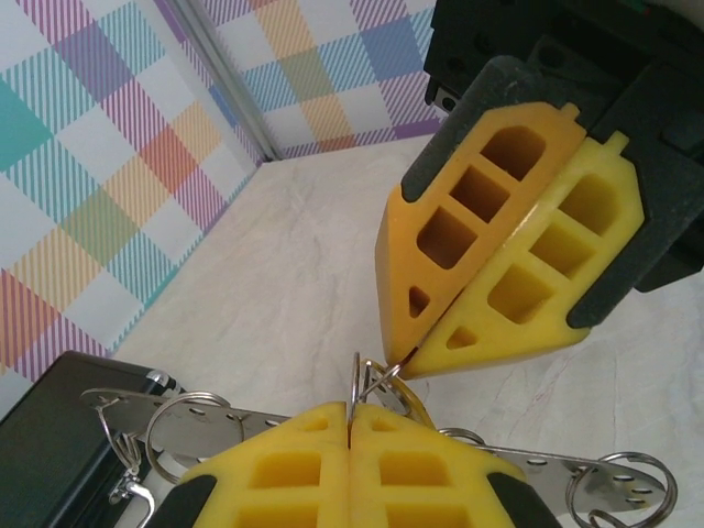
Estimate how far the point at <571, 323> lies from the point at <111, 158> in the physical scene. Use mm. Number only. Answer: 729
How much farther into the scene does the point at <216, 250> lie than the point at <628, 337>? Use mm. Number only. Answer: 366
Quick one: depth of the point at <563, 370>? Use mm. Number only. Answer: 346
